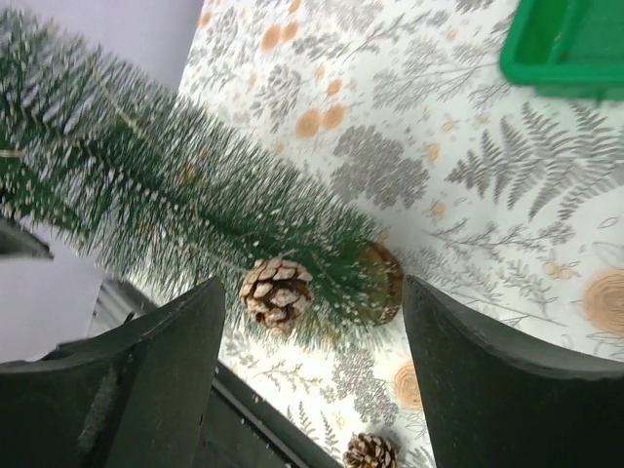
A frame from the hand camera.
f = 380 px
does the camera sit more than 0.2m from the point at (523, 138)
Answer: Yep.
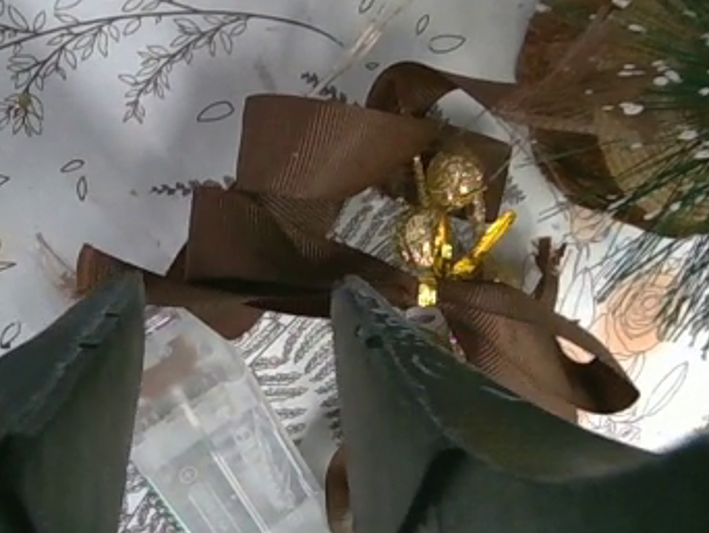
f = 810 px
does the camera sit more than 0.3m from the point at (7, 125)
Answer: Nope.
